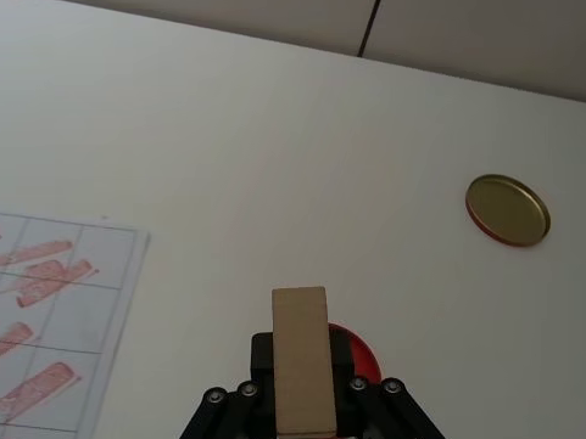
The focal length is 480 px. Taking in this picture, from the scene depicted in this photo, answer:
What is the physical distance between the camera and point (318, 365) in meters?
0.15

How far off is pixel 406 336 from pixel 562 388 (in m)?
0.11

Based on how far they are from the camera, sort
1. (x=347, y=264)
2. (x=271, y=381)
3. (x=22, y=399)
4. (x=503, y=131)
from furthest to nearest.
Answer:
(x=503, y=131)
(x=347, y=264)
(x=22, y=399)
(x=271, y=381)

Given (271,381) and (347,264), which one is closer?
(271,381)

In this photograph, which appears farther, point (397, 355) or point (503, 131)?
point (503, 131)

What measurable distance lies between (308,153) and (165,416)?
20.8 centimetres

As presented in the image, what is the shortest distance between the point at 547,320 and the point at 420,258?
0.318 feet

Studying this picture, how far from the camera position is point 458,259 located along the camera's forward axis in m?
0.34

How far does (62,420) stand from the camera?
0.24m

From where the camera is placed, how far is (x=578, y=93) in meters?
0.50

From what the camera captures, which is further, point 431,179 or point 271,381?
point 431,179

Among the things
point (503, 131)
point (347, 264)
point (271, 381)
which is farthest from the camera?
point (503, 131)

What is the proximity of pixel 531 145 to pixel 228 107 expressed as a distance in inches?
10.55

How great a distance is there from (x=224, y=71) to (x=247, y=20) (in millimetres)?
75

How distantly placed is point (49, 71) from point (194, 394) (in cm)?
27.1

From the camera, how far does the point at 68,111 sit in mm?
346

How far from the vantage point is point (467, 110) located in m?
0.43

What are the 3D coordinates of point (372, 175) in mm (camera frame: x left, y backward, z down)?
(-60, -366, -33)

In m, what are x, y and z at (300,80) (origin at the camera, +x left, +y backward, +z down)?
(-0.006, -0.411, -0.119)

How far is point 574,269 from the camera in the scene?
35.7 centimetres

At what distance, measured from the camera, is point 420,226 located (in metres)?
0.35

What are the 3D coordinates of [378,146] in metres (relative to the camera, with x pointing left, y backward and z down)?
(-0.068, -0.383, -0.058)

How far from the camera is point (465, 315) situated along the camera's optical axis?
0.32m
